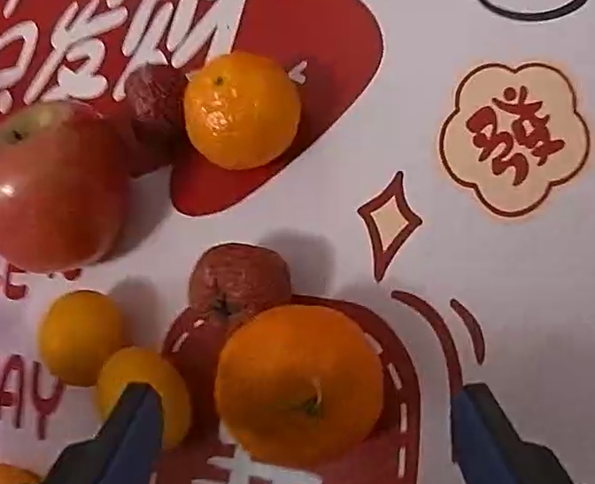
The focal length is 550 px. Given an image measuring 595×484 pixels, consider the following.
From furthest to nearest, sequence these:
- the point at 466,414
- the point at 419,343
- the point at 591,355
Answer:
the point at 419,343 > the point at 591,355 > the point at 466,414

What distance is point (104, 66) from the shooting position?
252 mm

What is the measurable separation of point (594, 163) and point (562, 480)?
0.11 meters

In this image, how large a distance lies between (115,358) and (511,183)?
0.455 ft

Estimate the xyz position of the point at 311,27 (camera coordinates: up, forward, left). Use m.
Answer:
(0.087, 0.208, -0.005)

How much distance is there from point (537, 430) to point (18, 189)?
0.18 m

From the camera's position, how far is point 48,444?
0.647ft

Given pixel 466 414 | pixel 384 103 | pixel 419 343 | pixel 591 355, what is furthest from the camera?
pixel 384 103

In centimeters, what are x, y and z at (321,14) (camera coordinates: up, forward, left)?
(9.3, 20.8, -1.0)

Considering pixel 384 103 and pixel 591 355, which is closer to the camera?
pixel 591 355

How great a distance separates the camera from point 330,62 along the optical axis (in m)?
0.20

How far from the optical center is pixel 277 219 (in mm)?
187

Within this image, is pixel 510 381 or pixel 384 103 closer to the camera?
pixel 510 381

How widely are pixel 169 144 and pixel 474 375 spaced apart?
5.49 inches

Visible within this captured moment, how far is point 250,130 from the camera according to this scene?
0.17 m

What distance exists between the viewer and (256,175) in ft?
0.64

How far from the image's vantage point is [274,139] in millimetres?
177

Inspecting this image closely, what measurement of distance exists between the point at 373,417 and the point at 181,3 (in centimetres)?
21.0

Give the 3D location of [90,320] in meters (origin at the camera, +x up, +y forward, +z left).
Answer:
(-0.027, 0.175, 0.071)

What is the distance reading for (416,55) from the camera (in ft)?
0.61

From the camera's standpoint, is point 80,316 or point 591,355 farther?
point 80,316

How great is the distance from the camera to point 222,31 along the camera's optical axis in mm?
226

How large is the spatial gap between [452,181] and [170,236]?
105 mm
